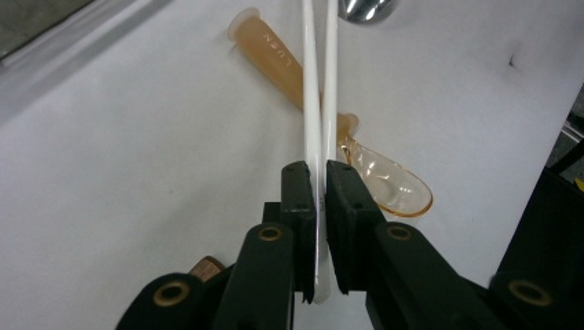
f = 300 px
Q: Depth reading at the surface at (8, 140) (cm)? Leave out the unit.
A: 13.0
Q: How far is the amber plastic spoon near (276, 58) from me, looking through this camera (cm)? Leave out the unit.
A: 14.7
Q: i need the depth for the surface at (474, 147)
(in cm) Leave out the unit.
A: 16.5
